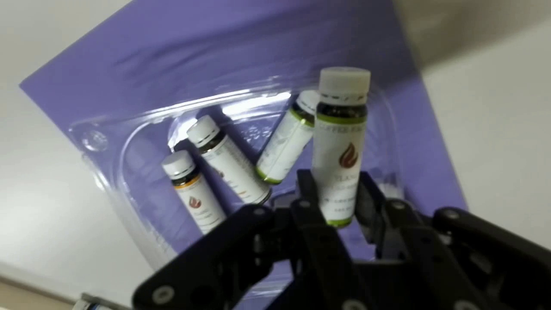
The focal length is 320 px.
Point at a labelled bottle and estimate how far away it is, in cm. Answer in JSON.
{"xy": [340, 141], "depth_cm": 14.5}
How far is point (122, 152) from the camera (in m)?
0.259
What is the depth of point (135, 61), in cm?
22.3
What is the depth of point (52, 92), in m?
0.238
